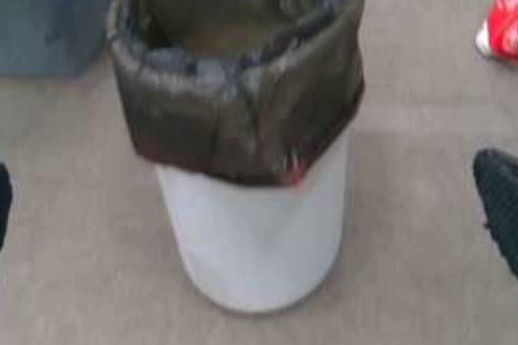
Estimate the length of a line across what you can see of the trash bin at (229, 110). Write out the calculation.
Physical size ≈ 21.2 cm
Edges: (124, 108), (354, 114)
Size in pixels = √((354 − 124)² + (114 − 108)²) = 230 px
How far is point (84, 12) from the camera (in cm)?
93.6
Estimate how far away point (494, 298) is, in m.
0.554
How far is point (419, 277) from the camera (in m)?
0.586
